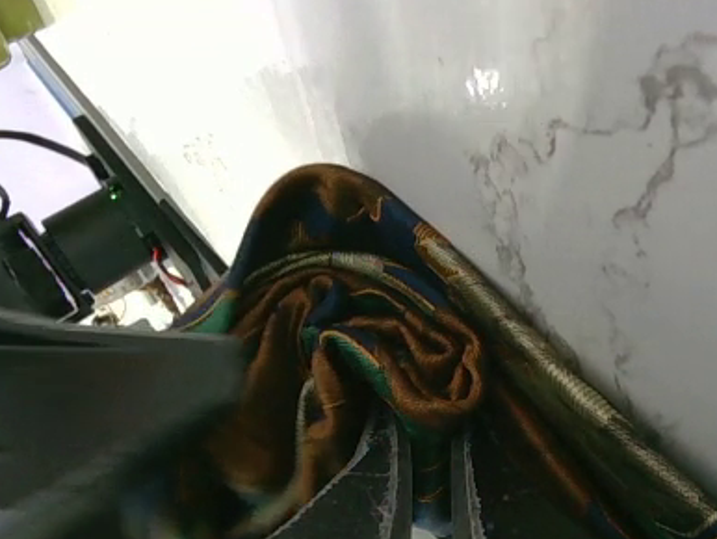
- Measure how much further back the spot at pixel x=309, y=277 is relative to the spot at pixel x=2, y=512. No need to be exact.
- 4 cm
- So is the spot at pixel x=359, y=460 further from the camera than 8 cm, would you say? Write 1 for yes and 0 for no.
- 1
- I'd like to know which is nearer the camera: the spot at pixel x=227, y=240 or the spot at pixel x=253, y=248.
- the spot at pixel x=253, y=248
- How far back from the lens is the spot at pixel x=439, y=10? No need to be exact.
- 9 cm
